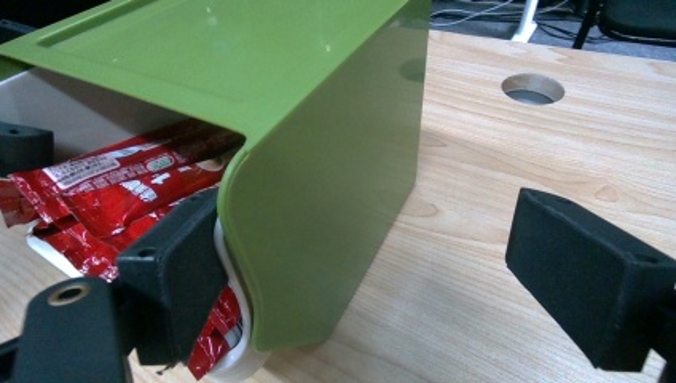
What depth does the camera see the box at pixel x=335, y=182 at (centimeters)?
12.2 centimeters
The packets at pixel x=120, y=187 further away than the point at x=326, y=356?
nope
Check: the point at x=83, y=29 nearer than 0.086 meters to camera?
nope
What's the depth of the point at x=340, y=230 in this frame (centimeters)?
14.0 centimeters
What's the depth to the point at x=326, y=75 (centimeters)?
9.7 centimeters
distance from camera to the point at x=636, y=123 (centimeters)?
25.7 centimeters
